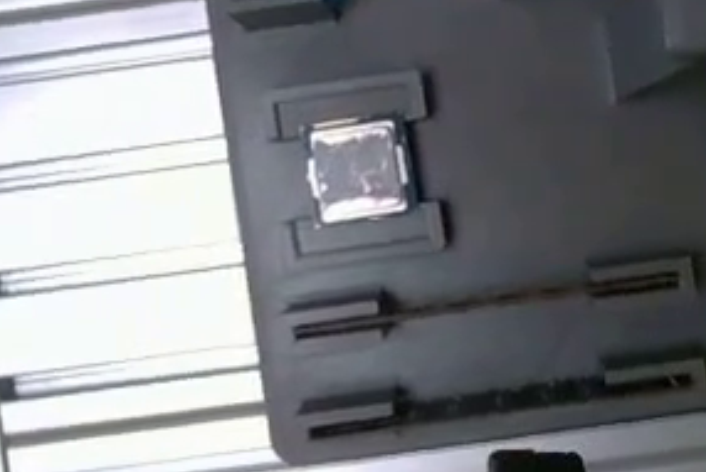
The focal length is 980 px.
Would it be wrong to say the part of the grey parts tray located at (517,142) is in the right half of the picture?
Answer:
no
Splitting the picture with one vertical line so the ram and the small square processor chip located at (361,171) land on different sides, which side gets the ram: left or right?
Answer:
right
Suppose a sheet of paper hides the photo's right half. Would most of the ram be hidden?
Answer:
yes
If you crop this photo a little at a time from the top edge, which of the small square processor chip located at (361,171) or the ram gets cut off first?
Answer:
the small square processor chip
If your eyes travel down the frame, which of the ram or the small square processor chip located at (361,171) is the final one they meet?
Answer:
the ram
